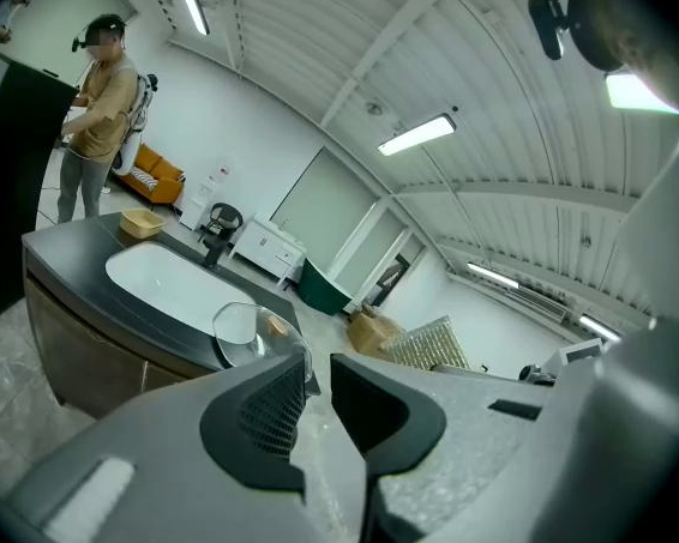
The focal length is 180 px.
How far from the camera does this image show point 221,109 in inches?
81.35

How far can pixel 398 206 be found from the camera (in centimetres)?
388.8

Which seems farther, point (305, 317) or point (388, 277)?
point (388, 277)

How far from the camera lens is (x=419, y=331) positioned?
0.209 m

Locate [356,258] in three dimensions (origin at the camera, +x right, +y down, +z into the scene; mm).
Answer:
(387, -292, 3994)

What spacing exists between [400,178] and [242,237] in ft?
10.102

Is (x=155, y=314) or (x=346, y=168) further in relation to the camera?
(x=346, y=168)

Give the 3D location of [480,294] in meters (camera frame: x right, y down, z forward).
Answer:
(3.672, 0.602, 4.142)

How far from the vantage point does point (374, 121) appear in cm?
216.6

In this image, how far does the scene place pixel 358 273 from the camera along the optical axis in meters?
4.140

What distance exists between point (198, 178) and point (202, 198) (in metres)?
0.541

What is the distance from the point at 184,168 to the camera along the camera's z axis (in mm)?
2179

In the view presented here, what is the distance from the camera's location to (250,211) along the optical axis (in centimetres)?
292.2

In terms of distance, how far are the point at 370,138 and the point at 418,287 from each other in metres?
3.721

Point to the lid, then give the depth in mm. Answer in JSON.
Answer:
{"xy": [253, 327], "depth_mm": 476}

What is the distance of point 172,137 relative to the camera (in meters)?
1.874

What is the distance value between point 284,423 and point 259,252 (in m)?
2.960

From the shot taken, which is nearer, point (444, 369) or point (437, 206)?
point (444, 369)
